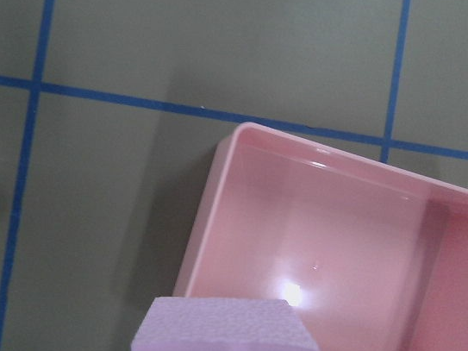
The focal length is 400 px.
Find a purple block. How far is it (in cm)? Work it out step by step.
Pixel: (187, 335)
Edges: (135, 336), (310, 336)
Apparent size = 310 - 135 = 175 px
True size ≈ 5.1 cm
Distance from the camera = focal length × true size / apparent size = 400 × 5.1 / 175 = 11.7 cm
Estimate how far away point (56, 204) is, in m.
0.412
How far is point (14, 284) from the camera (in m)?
0.412
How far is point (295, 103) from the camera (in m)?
0.440
